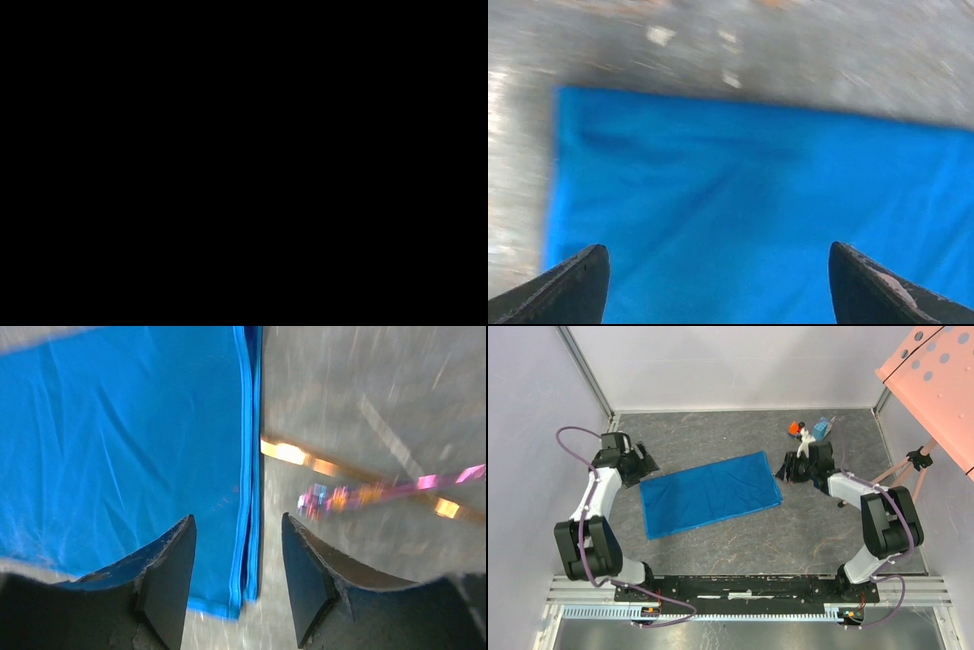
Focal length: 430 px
(1) How far the fingers are from the napkin @ (x=811, y=248) in cm? No need to be exact. Don't use digits.
Solution: Seventeen centimetres
